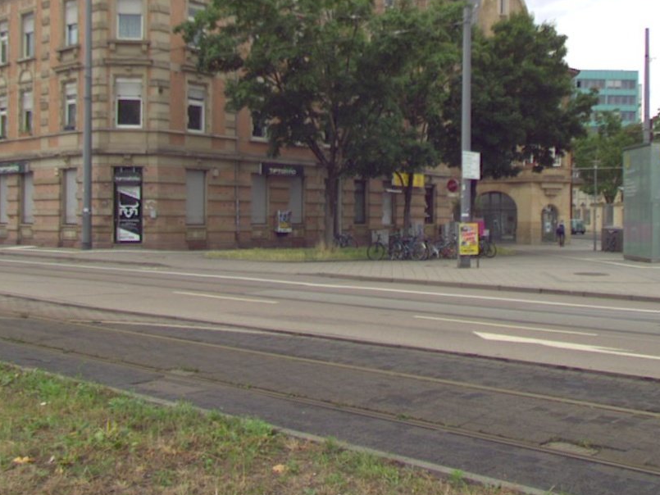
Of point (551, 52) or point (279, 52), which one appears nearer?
point (279, 52)

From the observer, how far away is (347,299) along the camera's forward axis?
623 inches

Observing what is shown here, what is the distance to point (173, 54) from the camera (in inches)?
1348

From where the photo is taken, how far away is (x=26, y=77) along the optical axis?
37.3 meters

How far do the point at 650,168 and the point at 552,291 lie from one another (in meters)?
12.8

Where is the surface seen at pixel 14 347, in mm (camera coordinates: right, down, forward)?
(-3654, 1119, 9524)

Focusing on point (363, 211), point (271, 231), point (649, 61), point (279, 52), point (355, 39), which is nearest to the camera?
point (279, 52)

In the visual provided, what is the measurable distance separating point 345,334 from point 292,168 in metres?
30.2

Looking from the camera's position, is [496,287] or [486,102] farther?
[486,102]

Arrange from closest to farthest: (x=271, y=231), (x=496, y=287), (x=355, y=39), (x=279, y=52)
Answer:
1. (x=496, y=287)
2. (x=279, y=52)
3. (x=355, y=39)
4. (x=271, y=231)

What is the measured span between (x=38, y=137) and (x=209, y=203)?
8437 mm

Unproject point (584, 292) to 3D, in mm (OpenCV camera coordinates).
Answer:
(5390, 907, 17471)

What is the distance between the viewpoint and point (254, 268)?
25524 mm

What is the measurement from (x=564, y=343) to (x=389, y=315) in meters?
3.75

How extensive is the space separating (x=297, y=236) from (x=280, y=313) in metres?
27.6

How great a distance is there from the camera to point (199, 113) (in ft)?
119

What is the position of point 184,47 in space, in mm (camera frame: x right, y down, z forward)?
(-6254, -8348, 34666)

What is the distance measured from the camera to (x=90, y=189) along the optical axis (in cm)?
3313

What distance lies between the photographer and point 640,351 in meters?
9.61

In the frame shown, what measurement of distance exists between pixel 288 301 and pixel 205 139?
70.2 ft

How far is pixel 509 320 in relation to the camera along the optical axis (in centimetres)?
1286

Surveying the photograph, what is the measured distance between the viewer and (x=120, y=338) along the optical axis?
10196 mm
